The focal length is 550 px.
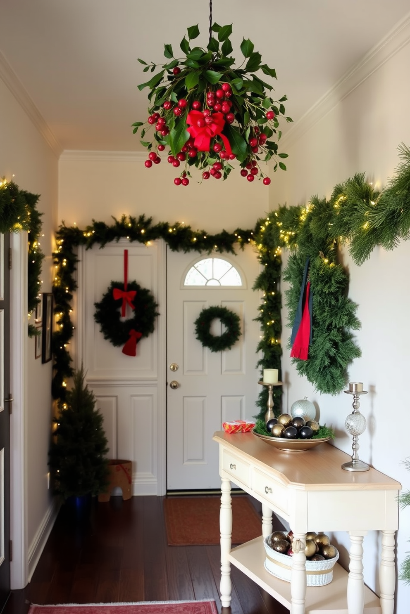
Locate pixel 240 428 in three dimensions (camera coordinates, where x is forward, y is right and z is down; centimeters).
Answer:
(325, 21, 72)

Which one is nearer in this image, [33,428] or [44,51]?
[44,51]

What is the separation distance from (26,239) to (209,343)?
6.60ft

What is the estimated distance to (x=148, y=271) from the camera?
15.8ft

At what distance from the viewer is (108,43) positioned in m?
2.77

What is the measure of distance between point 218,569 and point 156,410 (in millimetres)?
1688

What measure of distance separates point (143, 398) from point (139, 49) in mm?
2919

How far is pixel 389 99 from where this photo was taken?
8.50 feet

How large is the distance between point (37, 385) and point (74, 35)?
2.26m

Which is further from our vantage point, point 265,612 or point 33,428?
point 33,428

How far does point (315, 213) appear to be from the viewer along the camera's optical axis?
3170 mm

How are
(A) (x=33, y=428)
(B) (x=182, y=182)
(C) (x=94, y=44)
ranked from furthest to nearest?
(A) (x=33, y=428) > (C) (x=94, y=44) > (B) (x=182, y=182)

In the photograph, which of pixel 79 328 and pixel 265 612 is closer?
pixel 265 612

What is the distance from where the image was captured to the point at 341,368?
119 inches

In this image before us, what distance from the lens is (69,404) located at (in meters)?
4.33

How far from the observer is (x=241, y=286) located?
4.91 meters

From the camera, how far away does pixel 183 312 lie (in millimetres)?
4863

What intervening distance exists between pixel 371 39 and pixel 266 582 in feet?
8.83

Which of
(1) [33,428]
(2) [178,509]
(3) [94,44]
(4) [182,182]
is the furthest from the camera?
(2) [178,509]

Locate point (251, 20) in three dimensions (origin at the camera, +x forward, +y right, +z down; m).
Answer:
(2.54, 0.22, -1.32)

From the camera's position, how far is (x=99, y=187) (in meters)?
4.78

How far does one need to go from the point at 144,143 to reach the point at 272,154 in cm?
50

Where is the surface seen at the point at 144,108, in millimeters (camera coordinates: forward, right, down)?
(3686, -406, -1326)
